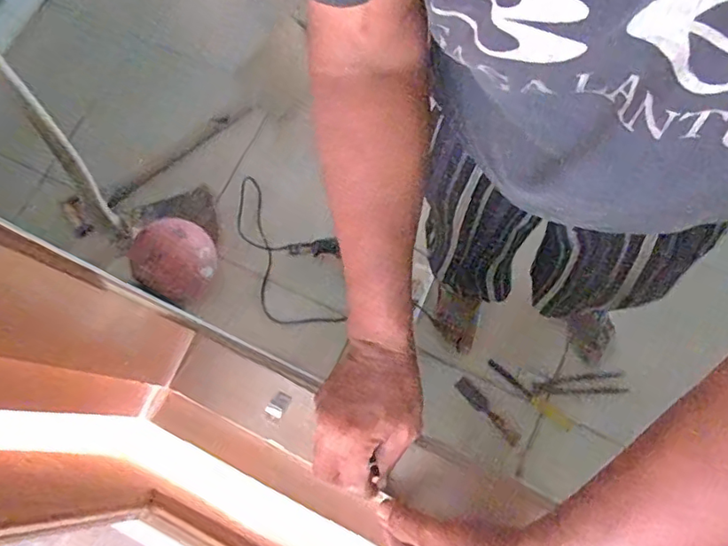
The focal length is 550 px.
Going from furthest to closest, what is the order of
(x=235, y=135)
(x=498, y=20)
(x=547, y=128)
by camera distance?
(x=235, y=135) > (x=547, y=128) > (x=498, y=20)

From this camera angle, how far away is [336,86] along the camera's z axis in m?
0.42

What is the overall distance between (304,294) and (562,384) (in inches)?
27.42

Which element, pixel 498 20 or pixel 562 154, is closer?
pixel 498 20

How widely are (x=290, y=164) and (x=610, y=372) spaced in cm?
99.9

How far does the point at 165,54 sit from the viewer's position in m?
1.51

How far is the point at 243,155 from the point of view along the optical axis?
1.58 meters

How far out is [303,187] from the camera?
60.50 inches

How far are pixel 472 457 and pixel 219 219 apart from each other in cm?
89.2

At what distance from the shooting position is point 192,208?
5.067 feet

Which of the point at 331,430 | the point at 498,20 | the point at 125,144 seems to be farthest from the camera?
the point at 125,144

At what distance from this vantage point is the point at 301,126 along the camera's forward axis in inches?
62.95

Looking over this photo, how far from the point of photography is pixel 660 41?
9.89 inches

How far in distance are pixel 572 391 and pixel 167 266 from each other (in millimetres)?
1012

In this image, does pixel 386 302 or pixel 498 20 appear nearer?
pixel 498 20

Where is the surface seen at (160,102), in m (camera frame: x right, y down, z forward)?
(-0.548, -0.460, 1.529)

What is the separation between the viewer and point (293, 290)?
58.20 inches

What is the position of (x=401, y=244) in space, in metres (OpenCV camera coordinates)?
(0.031, -0.024, 0.455)

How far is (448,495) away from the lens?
1.26 meters

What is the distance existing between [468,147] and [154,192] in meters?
1.29

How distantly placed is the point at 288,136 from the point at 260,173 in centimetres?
13.7

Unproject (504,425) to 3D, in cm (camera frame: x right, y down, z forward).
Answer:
(33.7, 36.5, 130.6)

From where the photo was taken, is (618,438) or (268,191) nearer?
(618,438)
